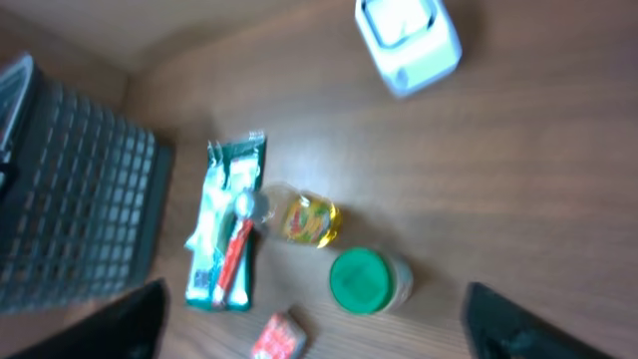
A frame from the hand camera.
Q1. If someone slid the green packet over to the jar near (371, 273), would it travel up or down in the frame?
A1. down

Q2. Horizontally in the photo, is the path from the jar to the green packet to the right or to the left?
A2. left

Q3. Is the jar under 1 inch across? Reply YES or NO.
A3. NO.

Q4. If the green packet stays put, does the jar need a nudge closer to the camera or farther from the camera to meet it?
A4. farther

